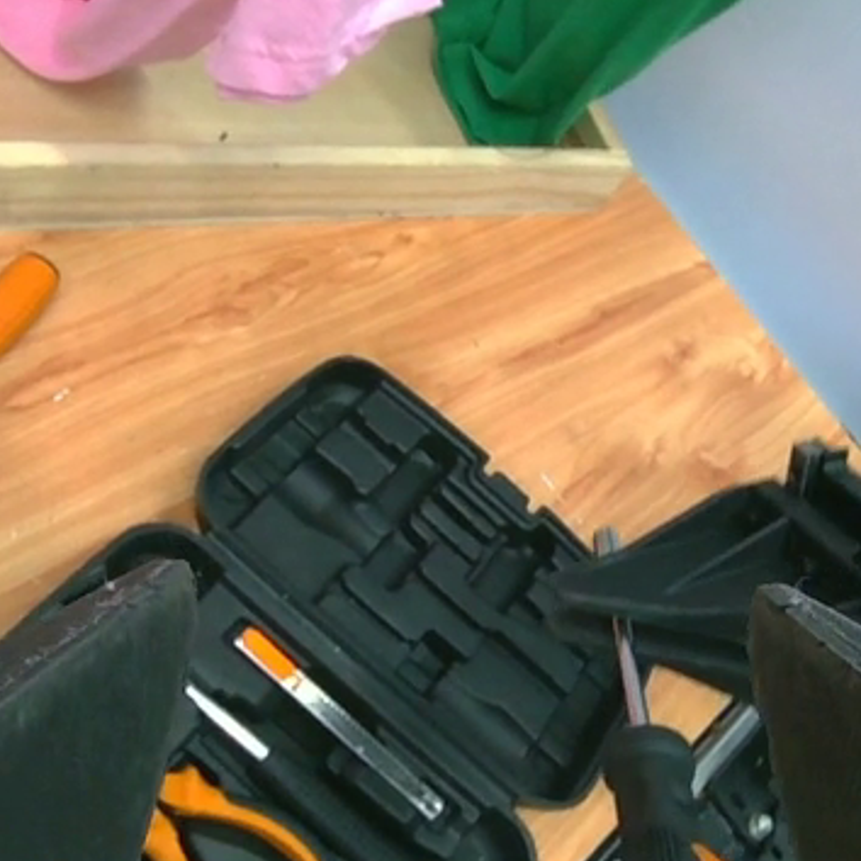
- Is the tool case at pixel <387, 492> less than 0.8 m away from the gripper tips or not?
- Yes.
